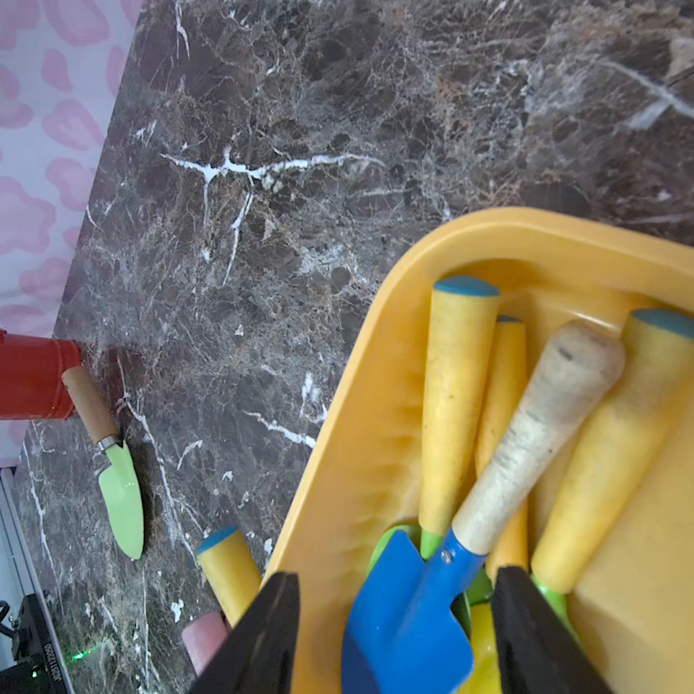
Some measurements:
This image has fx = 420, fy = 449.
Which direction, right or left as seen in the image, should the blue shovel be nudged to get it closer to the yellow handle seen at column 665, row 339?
Right
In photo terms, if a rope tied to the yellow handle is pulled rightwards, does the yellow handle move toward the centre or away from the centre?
Away from the centre
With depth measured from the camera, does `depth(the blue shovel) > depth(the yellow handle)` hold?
Yes
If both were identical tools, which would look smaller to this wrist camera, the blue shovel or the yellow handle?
The blue shovel
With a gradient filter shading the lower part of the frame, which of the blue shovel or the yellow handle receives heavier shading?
The blue shovel
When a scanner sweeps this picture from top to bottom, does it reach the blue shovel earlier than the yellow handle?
No
